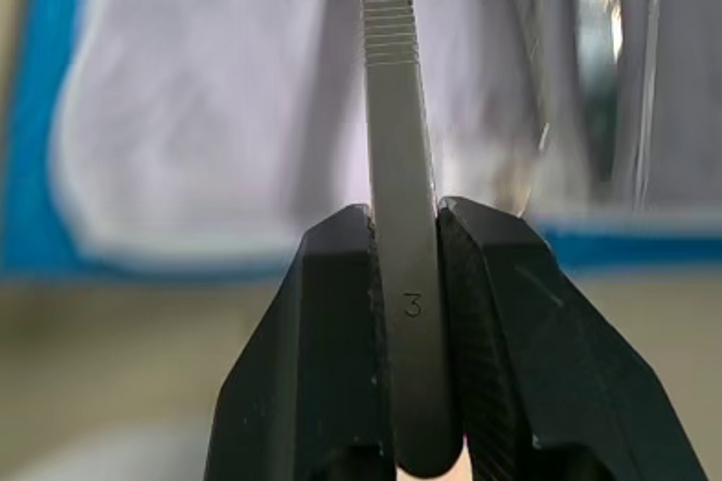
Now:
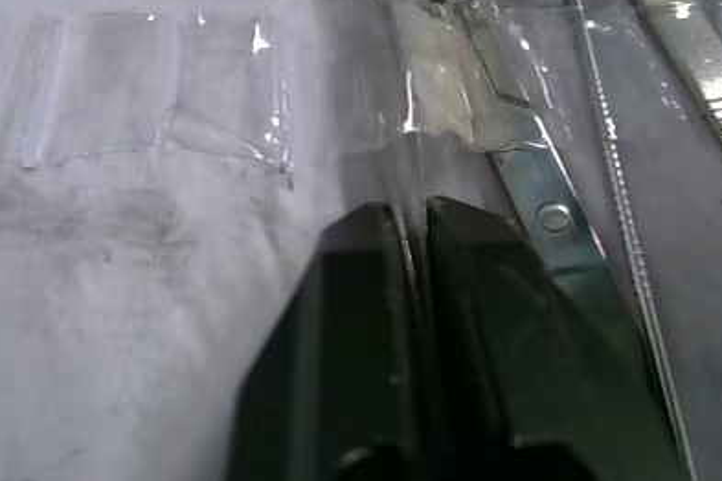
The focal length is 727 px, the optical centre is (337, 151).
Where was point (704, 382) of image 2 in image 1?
[698, 95]
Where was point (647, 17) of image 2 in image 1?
out of view
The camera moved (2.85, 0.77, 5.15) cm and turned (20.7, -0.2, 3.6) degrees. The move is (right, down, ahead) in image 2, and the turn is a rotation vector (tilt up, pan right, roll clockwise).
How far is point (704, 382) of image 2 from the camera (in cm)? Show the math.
Match in image 1: (698, 95)
Lens distortion: small
Without the rotation = (698, 95) rotated by (-20.7, 0.2, -3.6) degrees = (717, 339)
Shift in y = 339 - 382 = -43 px
Pixels from centre = 339 - 151 = 188 px
Depth = (focal length * move down - pixels from centre * move ahead) / shift = (727 * 0.77 - 188 * 5.15) / (-43) = (559.79 - 968.2) / (-43) = -408.41 / (-43) = 9.5 cm
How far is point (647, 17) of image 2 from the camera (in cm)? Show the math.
Match in image 1: out of view, so can't triangulate
Depth by eye ~ 12.8 cm
